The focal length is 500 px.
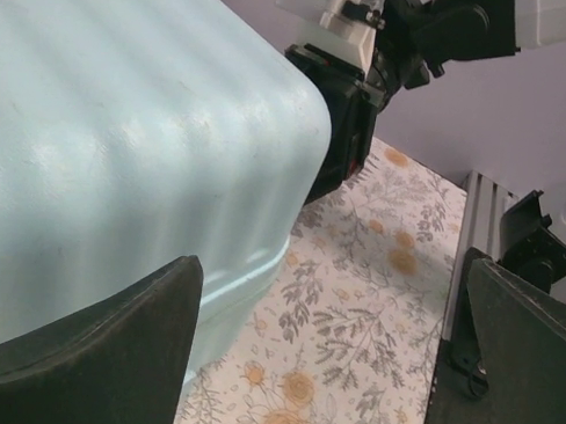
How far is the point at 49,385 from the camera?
3.02 inches

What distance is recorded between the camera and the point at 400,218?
630 millimetres

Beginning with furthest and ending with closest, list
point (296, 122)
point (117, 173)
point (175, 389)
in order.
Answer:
point (296, 122), point (117, 173), point (175, 389)

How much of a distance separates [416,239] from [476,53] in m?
0.300

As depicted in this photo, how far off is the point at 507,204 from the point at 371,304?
14.57 inches

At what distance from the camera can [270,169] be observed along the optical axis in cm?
22.3

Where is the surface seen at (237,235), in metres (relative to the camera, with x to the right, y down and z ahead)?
(-0.021, 0.011, 0.243)

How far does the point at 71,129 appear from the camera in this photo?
16.7 cm

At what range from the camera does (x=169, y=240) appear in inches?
8.11

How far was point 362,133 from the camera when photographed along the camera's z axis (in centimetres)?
36.9

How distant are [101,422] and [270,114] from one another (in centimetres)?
15.1

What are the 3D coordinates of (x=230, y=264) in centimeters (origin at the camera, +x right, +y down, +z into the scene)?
(-2.6, 2.7, 25.9)

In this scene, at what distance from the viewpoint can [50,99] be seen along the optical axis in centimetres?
17.1

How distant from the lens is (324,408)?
40.7cm

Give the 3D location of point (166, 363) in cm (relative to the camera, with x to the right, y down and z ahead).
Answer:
(-2.7, 3.6, 12.4)

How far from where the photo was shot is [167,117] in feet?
0.619

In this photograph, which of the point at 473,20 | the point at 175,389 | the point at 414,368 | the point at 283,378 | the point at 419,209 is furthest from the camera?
the point at 419,209

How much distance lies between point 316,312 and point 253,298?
0.172 m

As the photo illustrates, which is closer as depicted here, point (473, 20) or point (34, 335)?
point (34, 335)

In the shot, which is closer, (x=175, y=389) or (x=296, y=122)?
(x=175, y=389)

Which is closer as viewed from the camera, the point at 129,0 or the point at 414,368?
the point at 129,0

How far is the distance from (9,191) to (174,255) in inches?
3.05

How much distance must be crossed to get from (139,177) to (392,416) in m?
0.340
